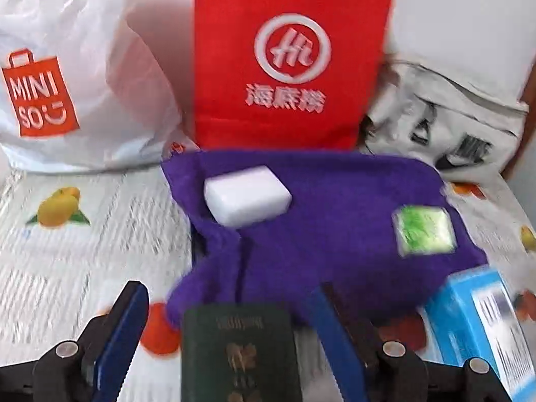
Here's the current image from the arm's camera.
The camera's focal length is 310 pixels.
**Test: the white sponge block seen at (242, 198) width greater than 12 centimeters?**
No

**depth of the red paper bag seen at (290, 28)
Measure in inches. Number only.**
11.9

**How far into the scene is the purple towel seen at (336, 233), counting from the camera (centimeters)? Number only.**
34.1

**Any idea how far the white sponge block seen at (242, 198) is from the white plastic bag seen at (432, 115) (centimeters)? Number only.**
31.0

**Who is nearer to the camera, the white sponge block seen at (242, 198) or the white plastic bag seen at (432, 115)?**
white sponge block

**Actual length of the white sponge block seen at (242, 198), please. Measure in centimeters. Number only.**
8.7

